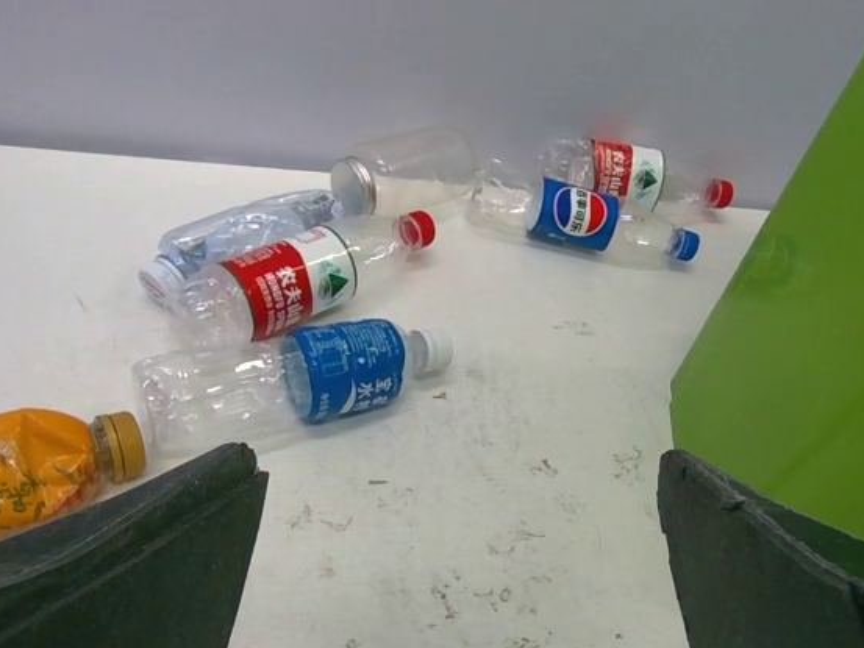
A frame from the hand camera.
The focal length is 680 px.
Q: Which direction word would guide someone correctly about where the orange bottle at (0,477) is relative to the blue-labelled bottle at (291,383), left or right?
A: Left.
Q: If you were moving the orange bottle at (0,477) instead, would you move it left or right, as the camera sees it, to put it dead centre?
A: Right.
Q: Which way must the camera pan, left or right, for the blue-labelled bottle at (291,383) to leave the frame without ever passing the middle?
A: Right.
